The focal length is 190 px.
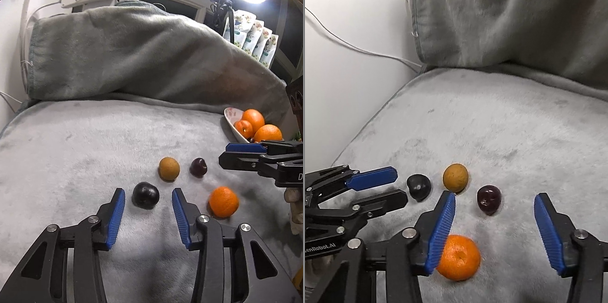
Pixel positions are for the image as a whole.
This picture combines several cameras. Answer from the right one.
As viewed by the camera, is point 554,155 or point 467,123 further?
point 467,123

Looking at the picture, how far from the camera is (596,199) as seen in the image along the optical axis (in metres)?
0.12

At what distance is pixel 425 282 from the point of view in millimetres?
141

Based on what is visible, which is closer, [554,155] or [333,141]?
[554,155]

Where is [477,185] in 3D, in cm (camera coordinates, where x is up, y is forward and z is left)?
(-3.3, 18.3, -2.0)

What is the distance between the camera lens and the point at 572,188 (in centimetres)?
13.8

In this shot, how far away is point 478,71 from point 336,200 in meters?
0.33

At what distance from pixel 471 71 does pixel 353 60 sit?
0.807ft

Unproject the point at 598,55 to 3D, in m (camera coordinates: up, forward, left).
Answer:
(0.110, 0.152, -0.153)

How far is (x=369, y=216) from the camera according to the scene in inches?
5.75

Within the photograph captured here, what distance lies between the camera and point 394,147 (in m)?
0.28

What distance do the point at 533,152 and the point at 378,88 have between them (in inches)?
13.94

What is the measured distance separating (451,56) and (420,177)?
255 millimetres

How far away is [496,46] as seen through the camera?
240 mm

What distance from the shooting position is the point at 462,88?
303 mm

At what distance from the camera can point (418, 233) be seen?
0.08 meters

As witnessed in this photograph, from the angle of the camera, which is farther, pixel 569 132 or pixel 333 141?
pixel 333 141
